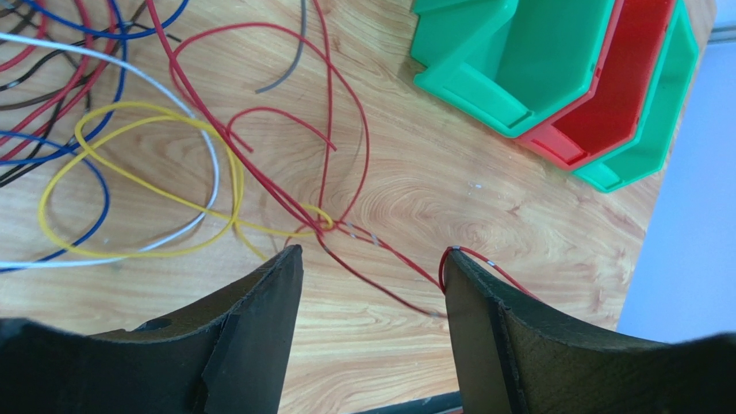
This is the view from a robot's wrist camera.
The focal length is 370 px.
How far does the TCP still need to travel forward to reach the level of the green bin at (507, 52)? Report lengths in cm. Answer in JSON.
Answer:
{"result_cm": 22.7}
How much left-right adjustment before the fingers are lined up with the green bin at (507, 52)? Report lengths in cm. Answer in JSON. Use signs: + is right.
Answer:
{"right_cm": 11.3}
